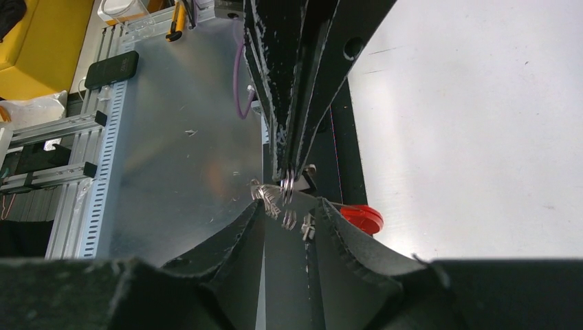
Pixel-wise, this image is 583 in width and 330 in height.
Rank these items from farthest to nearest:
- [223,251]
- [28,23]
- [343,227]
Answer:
1. [28,23]
2. [343,227]
3. [223,251]

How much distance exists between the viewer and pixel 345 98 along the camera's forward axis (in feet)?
1.71

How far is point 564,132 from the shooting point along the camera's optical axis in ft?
1.33

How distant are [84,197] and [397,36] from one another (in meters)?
0.69

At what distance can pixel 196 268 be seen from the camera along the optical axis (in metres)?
0.07

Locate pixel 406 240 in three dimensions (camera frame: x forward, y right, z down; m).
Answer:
(0.412, 0.160, 0.102)

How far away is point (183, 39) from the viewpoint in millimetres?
700

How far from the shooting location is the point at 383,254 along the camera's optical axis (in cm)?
7.8

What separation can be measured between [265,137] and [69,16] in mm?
2447

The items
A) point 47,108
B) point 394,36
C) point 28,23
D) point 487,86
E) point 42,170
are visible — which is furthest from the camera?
point 47,108

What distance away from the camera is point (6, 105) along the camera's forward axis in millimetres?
2086

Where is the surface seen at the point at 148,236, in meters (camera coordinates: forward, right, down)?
(0.534, -0.260, 0.124)

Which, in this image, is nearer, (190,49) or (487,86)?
(487,86)

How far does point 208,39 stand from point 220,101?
18.2cm

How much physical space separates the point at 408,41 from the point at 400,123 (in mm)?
167

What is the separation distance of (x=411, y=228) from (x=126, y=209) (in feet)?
1.68

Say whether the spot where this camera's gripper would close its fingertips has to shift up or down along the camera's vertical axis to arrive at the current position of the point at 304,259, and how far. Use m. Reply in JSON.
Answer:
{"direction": "down", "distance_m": 0.119}

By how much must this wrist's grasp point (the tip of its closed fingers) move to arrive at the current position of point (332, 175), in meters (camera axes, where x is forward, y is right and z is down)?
(0.326, 0.066, -0.005)

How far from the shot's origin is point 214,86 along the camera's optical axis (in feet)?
2.02

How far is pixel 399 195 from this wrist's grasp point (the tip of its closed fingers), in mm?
329

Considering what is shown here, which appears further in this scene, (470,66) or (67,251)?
(67,251)

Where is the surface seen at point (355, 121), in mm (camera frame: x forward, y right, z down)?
(500, 106, -78)

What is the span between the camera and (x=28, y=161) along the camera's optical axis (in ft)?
2.24

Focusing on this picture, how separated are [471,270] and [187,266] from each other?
58 mm

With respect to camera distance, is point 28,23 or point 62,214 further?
point 28,23

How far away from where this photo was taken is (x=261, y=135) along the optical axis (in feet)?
1.78

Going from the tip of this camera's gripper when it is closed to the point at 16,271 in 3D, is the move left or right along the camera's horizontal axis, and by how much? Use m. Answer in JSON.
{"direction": "left", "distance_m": 0.029}
